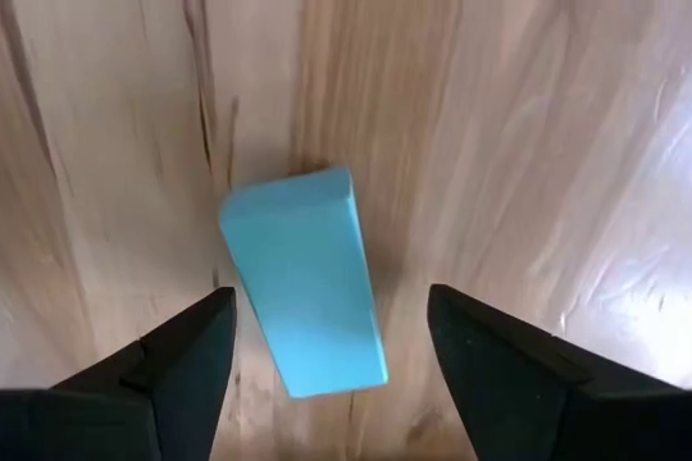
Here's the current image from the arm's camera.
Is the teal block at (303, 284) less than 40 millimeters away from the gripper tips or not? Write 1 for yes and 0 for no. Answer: 1
